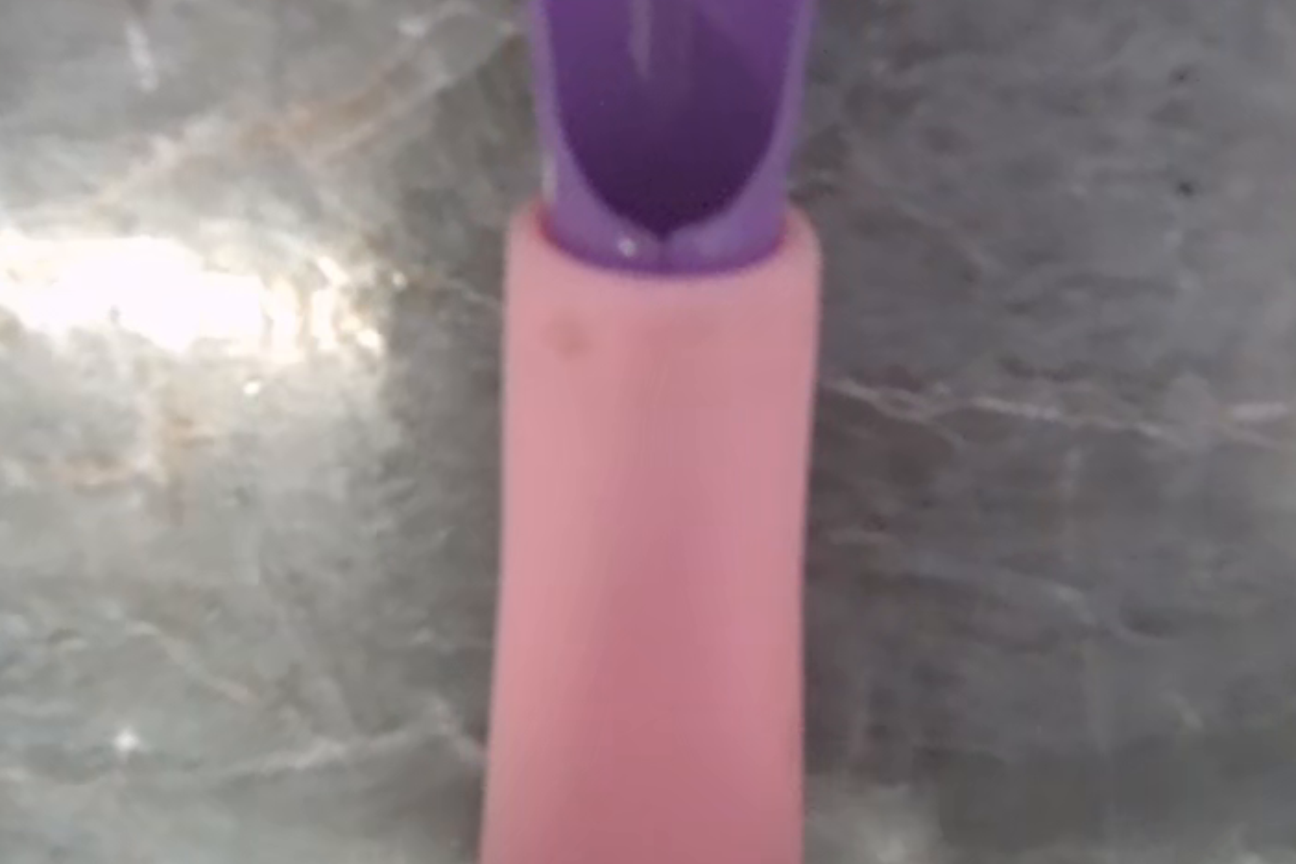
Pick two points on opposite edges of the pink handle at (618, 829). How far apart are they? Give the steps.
True size ≈ 2.1 cm
Opposite edges: (485, 826), (802, 834)
Apparent size = √((802 - 485)² + (834 - 826)²) = 317 px
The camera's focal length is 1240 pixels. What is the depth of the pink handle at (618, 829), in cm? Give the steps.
Depth = focal length × true size / apparent size = 1240 × 2.1 / 317 = 8.2 cm
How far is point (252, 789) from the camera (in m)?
0.10
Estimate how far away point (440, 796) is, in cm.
10.1
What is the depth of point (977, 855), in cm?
10.3
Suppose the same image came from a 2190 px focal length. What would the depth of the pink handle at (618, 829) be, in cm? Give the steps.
Depth = focal length × true size / apparent size = 2190 × 2.1 / 317 = 14.5 cm
